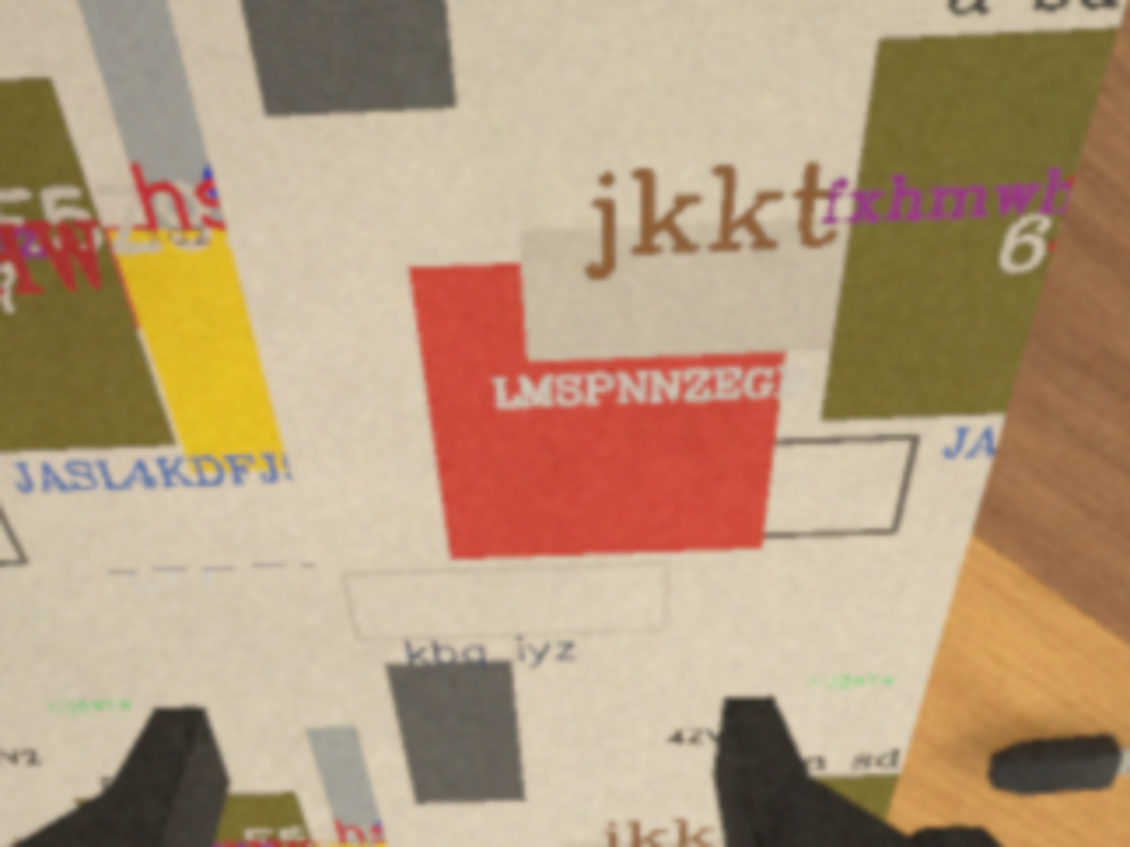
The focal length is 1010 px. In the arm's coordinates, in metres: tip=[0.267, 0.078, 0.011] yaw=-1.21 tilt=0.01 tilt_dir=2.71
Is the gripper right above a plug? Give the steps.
Plug: at (1065, 764)
Spot straight below the gripper: (485, 486)
Error right in the picture ~ 0.113 m
Error up in the picture ~ -0.069 m
Picture right, in the arm's axes = (cos(yaw), sin(yaw)) = (cos(-1.21), sin(-1.21)) = (0.353, -0.936)
Picture up, in the arm's axes = (-sin(yaw), cos(yaw)) = (0.936, 0.353)
Move = error right * picture right + error up * picture up = 0.113 * (0.353, -0.936) + (-0.069) * (0.936, 0.353) = (-0.025, -0.130) m
Goal = tip + move = (0.267, 0.078) + (-0.025, -0.130) = (0.242, -0.052) m
Distance to move = sqrt((-0.025)**2 + (-0.130)**2) = 0.132 m
Lined up (within 0.02 m)? 0.132 >= 0.02, so no
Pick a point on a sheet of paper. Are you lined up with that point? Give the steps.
Sheet of paper: at (316, 208)
Spot straight below the gripper: (485, 486)
Error right in the picture ~ -0.019 m
Error up in the picture ~ 0.048 m
Picture right, in the arm's axes = (cos(yaw), sin(yaw)) = (cos(-1.21), sin(-1.21)) = (0.353, -0.936)
Picture up, in the arm's axes = (-sin(yaw), cos(yaw)) = (0.936, 0.353)
Move = error right * picture right + error up * picture up = -0.019 * (0.353, -0.936) + 0.048 * (0.936, 0.353) = (0.038, 0.035) m
Goal = tip + move = (0.267, 0.078) + (0.038, 0.035) = (0.305, 0.113) m
Distance to move = sqrt(0.038**2 + 0.035**2) = 0.052 m
Lined up (within 0.02 m)? 0.052 >= 0.02, so no
